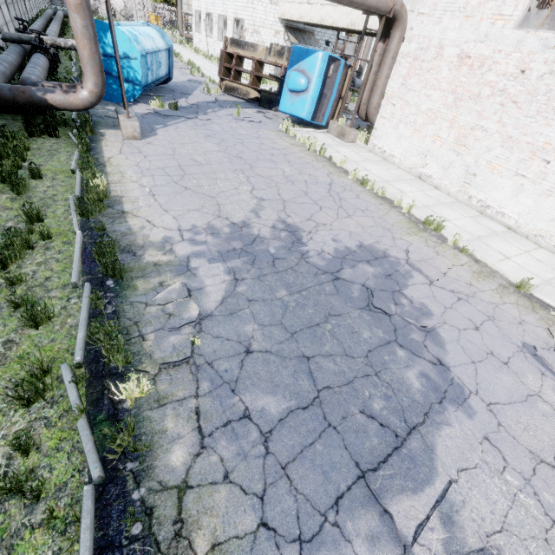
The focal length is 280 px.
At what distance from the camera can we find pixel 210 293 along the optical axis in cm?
495

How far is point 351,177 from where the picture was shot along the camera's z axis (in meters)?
10.4

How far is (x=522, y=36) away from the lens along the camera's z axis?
323 inches

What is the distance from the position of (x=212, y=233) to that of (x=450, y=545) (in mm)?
6067

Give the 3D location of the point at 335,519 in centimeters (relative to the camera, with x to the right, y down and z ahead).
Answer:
(60, 252, 289)

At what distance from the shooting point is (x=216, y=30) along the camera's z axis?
1189 inches

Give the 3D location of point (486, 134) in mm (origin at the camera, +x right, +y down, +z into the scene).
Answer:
(7116, -4868, 9469)

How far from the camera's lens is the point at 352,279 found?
5906 mm

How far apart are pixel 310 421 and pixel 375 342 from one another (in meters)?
1.85

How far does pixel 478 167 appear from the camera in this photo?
32.4 ft

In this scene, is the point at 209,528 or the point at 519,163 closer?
the point at 209,528

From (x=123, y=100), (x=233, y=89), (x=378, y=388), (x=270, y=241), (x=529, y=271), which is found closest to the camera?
(x=378, y=388)

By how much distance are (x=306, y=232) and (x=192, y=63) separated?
25.8 m

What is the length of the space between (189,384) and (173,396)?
0.24m

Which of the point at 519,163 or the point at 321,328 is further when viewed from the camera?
the point at 519,163

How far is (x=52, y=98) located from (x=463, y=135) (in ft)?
44.5

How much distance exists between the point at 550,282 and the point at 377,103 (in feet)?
35.8

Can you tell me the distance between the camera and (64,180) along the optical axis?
700cm

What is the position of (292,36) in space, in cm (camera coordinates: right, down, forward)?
(137, -2179, 2512)

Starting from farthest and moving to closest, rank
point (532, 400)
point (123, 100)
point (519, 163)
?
point (123, 100), point (519, 163), point (532, 400)

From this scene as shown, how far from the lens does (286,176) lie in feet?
31.3

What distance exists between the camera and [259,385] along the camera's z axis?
3.83 meters

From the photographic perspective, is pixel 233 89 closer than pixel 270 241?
No
